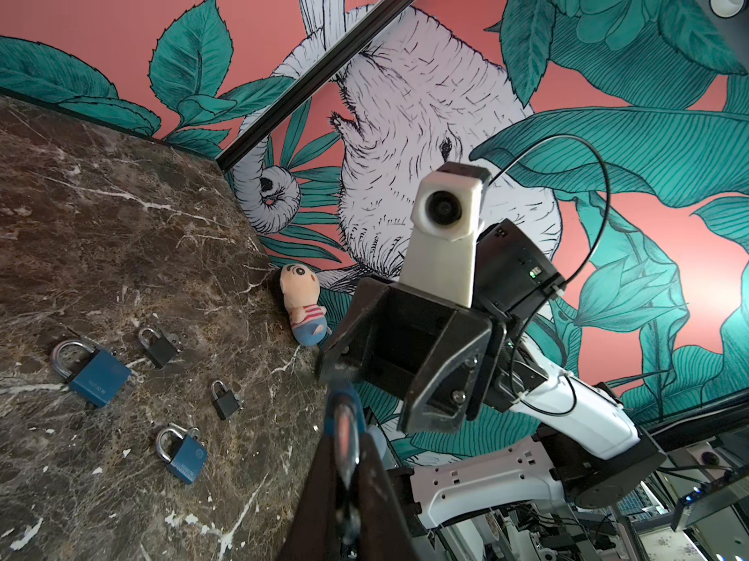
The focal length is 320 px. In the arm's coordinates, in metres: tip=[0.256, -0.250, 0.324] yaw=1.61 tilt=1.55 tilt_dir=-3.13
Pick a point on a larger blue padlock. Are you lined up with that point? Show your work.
Larger blue padlock: at (98, 376)
Going straight down, the gripper lands: below the image
Offset right in the image ≈ -0.027 m
Offset up in the image ≈ 0.181 m
Image right, in the arm's axes = (cos(yaw), sin(yaw)) = (cos(1.61), sin(1.61)) = (-0.039, 0.999)
Image up, in the arm's axes = (-sin(yaw), cos(yaw)) = (-0.999, -0.039)
Move = offset right * image right + offset up * image up = -0.027 * (-0.039, 0.999) + 0.181 * (-0.999, -0.039) = (-0.180, -0.034) m
New position = tip + move = (0.256, -0.250) + (-0.180, -0.034) = (0.076, -0.284) m
Length of the move = sqrt((-0.180)^2 + (-0.034)^2) = 0.183 m
Lined up (within 0.02 m)? 0.183 >= 0.02, so no
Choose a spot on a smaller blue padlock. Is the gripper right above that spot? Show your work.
Smaller blue padlock: at (184, 456)
Going straight down, the gripper lands: below the image
Offset right in the image ≈ 0.097 m
Offset up in the image ≈ 0.164 m
Image right, in the arm's axes = (cos(yaw), sin(yaw)) = (cos(1.61), sin(1.61)) = (-0.039, 0.999)
Image up, in the arm's axes = (-sin(yaw), cos(yaw)) = (-0.999, -0.039)
Move = offset right * image right + offset up * image up = 0.097 * (-0.039, 0.999) + 0.164 * (-0.999, -0.039) = (-0.168, 0.091) m
New position = tip + move = (0.256, -0.250) + (-0.168, 0.091) = (0.088, -0.159) m
Length of the move = sqrt((-0.168)^2 + 0.091^2) = 0.191 m
Lined up (within 0.02 m)? 0.191 >= 0.02, so no
